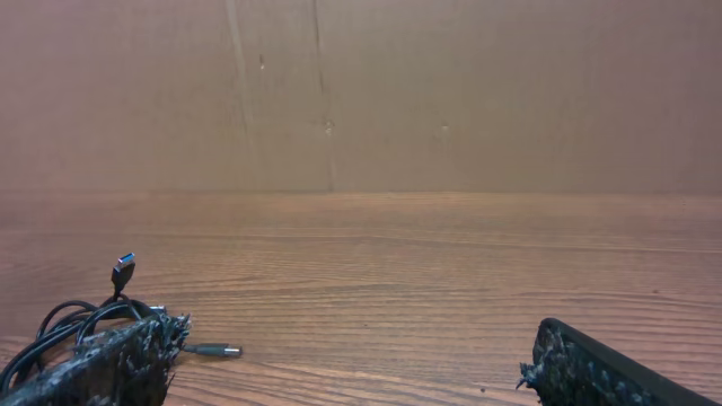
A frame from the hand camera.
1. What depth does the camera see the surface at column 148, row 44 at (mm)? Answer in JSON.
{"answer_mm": 613}
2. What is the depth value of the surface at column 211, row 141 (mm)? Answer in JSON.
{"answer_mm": 664}
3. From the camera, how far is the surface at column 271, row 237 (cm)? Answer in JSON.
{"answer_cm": 52.5}
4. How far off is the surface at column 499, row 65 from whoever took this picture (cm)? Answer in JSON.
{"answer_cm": 53.0}
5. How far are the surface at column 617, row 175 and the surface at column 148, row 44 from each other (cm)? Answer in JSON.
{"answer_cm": 78.9}
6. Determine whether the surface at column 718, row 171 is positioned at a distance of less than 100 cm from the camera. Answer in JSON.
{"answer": true}
